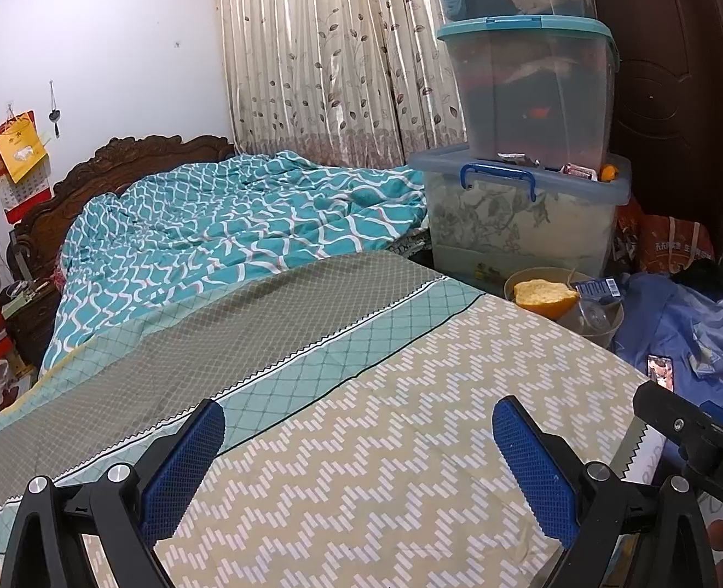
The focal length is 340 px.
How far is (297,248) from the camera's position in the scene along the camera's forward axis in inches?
30.53

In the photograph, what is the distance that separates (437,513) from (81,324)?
87.5 centimetres

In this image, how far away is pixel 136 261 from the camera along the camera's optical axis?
1000mm

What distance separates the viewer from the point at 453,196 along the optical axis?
0.669 metres

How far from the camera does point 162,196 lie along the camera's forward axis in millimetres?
1693

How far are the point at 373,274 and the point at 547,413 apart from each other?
0.390m

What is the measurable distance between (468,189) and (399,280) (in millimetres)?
233

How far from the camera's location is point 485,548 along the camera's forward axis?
0.183 meters

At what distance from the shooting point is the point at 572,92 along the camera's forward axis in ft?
1.442

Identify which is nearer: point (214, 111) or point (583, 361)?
point (583, 361)

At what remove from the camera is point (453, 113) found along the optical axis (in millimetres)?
1184

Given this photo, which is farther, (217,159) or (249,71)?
(217,159)

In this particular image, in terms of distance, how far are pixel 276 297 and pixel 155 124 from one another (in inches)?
85.14

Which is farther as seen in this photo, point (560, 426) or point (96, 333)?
point (96, 333)

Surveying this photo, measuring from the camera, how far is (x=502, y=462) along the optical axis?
248 mm

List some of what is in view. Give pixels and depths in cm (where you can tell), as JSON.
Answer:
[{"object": "peel", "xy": [541, 294], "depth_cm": 44.3}, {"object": "teal quilt", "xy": [238, 234]}, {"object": "patterned bedcover", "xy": [369, 436], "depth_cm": 29.6}]

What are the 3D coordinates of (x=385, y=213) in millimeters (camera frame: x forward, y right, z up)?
(839, 59, 205)

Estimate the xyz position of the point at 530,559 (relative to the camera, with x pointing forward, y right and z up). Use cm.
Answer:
(16.5, 12.4, -19.2)
